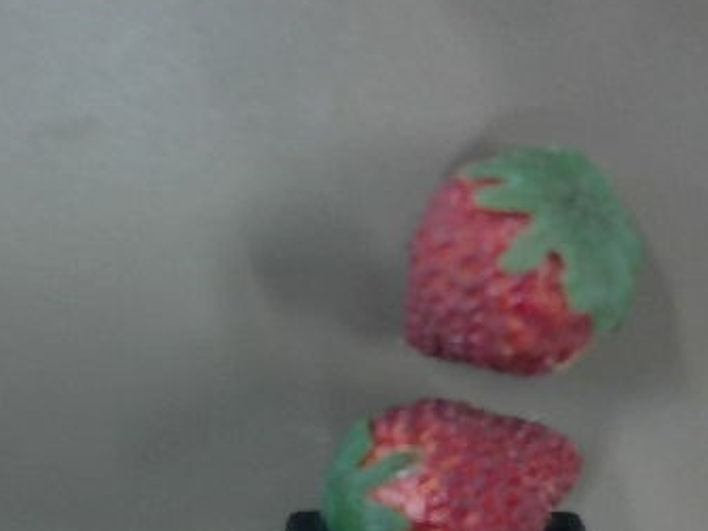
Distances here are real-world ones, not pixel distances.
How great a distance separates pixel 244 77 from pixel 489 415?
0.232ft

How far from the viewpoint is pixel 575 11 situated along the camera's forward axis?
166 mm

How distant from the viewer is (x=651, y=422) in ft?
0.609

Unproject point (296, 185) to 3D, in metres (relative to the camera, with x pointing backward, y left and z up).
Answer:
(-0.177, 0.010, 0.014)

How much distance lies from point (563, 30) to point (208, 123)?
0.062m

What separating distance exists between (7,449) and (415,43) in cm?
11.0

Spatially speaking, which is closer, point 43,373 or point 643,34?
point 643,34

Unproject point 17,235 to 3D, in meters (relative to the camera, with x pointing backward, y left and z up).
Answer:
(-0.179, 0.060, 0.005)

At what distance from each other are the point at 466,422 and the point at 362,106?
5.9 cm

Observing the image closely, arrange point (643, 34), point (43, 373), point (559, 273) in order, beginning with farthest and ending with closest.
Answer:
point (43, 373), point (643, 34), point (559, 273)

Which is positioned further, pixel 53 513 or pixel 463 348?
pixel 53 513

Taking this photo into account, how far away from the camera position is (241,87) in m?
0.172

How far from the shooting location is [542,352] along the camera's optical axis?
0.146m

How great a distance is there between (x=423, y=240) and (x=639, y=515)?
0.082 metres

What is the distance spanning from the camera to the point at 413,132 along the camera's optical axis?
0.174 metres

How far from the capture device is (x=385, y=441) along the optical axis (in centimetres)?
14.5

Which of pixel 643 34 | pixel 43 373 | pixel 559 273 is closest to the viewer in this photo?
pixel 559 273

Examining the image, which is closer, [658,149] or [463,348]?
[463,348]

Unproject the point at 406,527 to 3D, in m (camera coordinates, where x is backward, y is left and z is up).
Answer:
(-0.136, -0.007, -0.037)

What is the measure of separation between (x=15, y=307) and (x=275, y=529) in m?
0.067

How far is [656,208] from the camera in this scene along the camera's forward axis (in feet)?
0.574

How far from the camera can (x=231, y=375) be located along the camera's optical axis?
0.187 meters

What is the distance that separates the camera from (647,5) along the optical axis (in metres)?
0.164
